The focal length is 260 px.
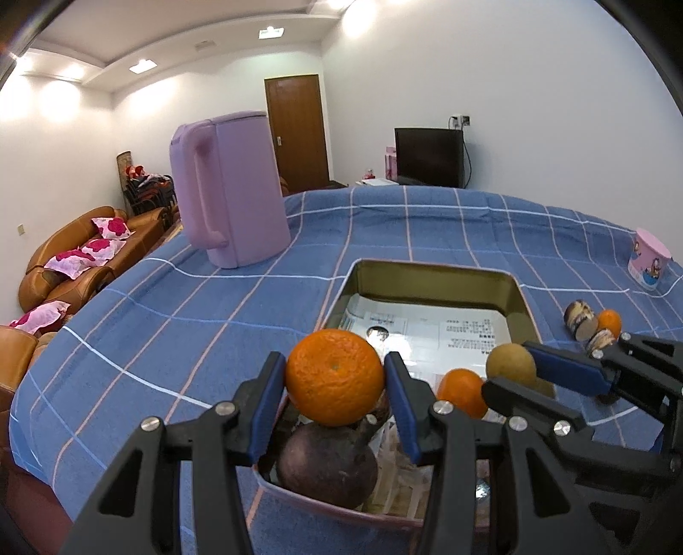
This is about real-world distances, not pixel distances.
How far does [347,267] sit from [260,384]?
23.8 cm

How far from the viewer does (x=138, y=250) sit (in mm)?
1921

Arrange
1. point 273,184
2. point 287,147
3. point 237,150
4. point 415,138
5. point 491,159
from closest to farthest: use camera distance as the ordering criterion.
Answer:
point 237,150
point 273,184
point 491,159
point 415,138
point 287,147

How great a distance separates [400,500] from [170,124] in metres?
4.61

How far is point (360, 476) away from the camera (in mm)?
91

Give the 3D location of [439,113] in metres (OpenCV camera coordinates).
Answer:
(0.764, -1.295, 1.458)

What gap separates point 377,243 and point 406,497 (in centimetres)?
31.7

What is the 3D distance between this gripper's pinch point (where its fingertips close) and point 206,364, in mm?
128

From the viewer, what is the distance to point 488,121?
1092 millimetres

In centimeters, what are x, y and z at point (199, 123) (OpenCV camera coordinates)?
(-15.6, -19.4, 22.5)

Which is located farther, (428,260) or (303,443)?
(428,260)

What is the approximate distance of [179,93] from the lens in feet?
8.53

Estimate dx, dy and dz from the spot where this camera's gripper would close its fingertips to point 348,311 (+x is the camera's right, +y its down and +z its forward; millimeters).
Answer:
(13, -18, 101)

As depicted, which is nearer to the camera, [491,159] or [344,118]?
[491,159]

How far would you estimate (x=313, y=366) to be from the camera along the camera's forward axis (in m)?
0.11

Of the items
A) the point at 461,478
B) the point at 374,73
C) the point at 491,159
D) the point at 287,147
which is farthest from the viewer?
the point at 287,147

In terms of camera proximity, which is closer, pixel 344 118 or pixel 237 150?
pixel 237 150

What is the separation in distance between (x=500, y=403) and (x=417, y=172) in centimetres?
199.5

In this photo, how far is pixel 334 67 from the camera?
2.72m

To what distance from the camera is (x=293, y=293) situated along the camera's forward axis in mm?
277

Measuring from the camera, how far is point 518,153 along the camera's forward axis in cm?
99.6

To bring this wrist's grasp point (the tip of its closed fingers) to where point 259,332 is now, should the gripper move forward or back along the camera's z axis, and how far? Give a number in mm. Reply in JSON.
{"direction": "forward", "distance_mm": 96}

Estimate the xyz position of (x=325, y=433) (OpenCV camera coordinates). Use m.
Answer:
(-0.004, 0.063, 0.104)

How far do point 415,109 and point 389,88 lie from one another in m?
0.48

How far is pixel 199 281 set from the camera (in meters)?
0.32

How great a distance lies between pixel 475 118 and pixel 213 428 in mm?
1821

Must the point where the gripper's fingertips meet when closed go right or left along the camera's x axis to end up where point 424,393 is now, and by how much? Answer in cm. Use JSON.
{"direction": "right", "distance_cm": 3.3}
